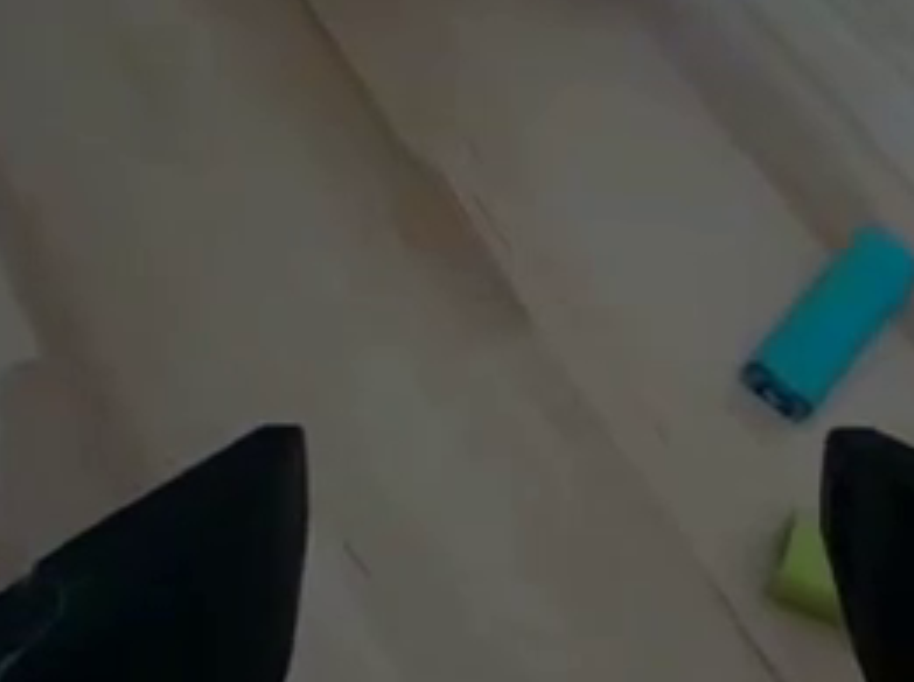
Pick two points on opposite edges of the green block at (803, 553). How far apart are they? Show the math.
True size: about 2.9 cm
Edges: (803, 512), (803, 613)
Apparent size = 613 - 512 = 101 px
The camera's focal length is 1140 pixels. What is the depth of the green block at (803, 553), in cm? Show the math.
Distance from the camera = focal length * true size / apparent size = 1140 * 2.9 / 101 = 32.7 cm
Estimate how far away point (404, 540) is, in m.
0.33
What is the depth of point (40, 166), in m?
0.38
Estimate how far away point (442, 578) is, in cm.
32.1
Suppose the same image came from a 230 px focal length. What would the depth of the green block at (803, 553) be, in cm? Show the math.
Distance from the camera = focal length * true size / apparent size = 230 * 2.9 / 101 = 6.6 cm
